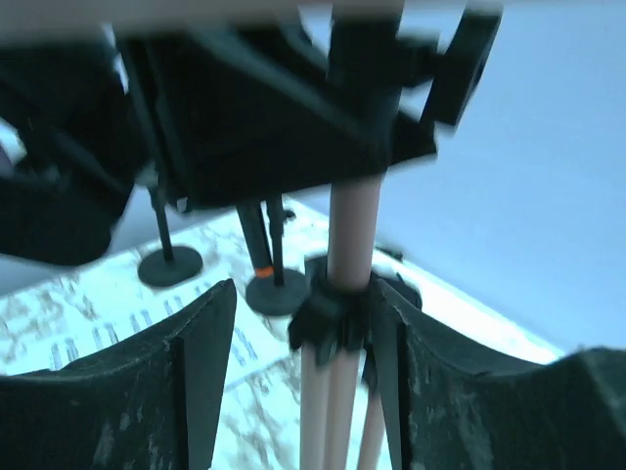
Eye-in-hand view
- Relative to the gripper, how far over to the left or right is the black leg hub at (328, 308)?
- Right: 0.4 inches.
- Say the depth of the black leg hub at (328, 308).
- Approx. 5.5 inches.
